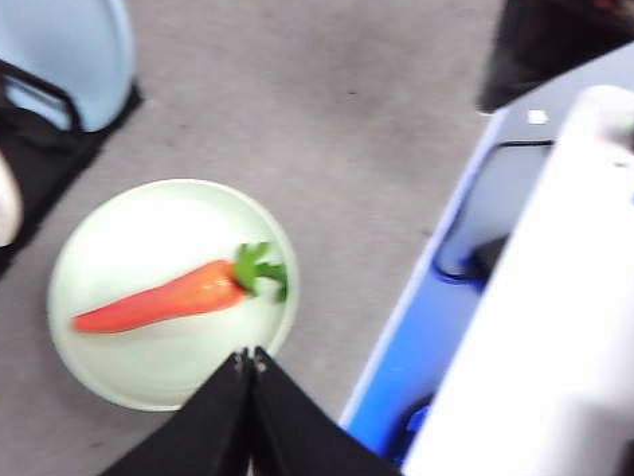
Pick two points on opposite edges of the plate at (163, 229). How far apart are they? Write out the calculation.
True size: about 20.5 cm
Edges: (58, 351), (280, 228)
Apparent size = sqrt((280 - 58)^2 + (351 - 228)^2) = 254 px
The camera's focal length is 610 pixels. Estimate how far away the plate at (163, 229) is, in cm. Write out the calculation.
Depth = focal length * true size / apparent size = 610 * 20.5 / 254 = 49.2 cm
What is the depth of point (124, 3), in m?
0.67
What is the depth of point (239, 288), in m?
0.49
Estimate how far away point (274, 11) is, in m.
0.64
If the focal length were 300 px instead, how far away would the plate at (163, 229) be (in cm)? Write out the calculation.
Depth = focal length * true size / apparent size = 300 * 20.5 / 254 = 24.2 cm
